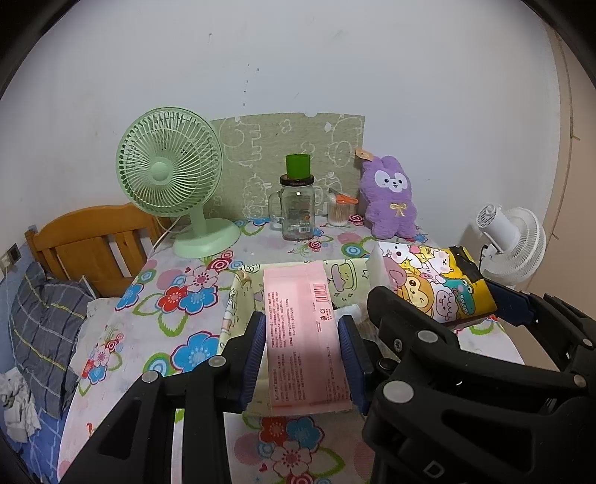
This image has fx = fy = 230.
[request] Suppose the camera sits at the origin with axes x right, y down, z forward. Where, in m, is the green fan?
[reply] -0.219, -0.171, 0.307
[request] Report x, y, z in m for the pink tissue pack, relative to the camera, with axes x right, y down, z forward.
[reply] 0.004, 0.056, 0.103
[request] How is the green lid positioned relative to the camera? Give its x, y, z in m, where the axes are x right, y down, z forward.
[reply] -0.007, -0.195, 0.435
